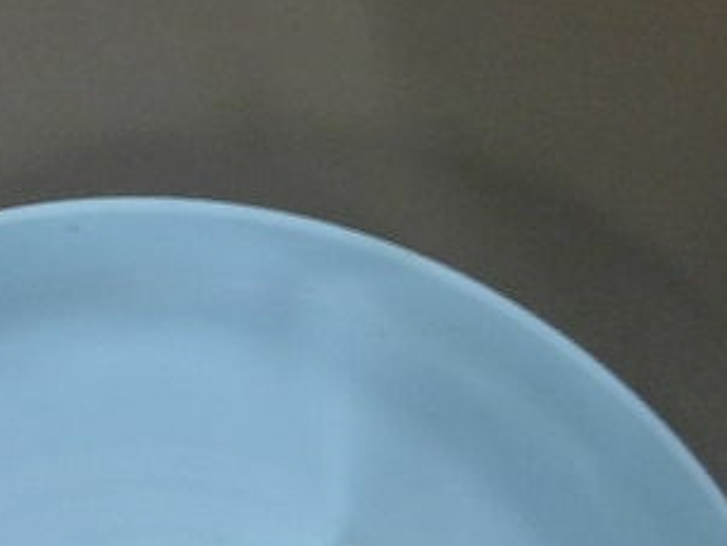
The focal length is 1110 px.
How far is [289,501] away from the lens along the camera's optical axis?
159mm

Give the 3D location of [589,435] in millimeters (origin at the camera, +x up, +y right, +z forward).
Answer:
(-21, 29, 149)

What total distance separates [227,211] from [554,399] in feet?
0.16

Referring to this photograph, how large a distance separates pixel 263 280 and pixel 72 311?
1.07 inches

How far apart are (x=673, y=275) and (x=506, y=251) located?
0.02 meters

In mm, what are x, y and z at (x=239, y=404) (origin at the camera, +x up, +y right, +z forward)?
(-19, -18, 157)

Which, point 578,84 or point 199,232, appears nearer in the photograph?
point 199,232

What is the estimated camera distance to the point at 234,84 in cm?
15.7

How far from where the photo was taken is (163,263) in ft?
0.48

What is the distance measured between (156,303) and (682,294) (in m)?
0.07

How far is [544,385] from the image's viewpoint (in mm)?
148

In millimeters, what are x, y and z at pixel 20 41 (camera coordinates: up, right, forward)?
(33, -49, 154)

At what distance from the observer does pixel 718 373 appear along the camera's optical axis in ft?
0.55

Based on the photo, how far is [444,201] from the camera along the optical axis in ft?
0.53

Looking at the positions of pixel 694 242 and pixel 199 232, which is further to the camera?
pixel 694 242

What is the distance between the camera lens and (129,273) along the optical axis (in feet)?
0.48

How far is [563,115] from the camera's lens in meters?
0.16

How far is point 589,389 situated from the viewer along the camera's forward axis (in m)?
0.14

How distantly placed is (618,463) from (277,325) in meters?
0.05

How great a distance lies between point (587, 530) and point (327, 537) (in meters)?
0.04

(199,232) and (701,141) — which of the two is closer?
(199,232)
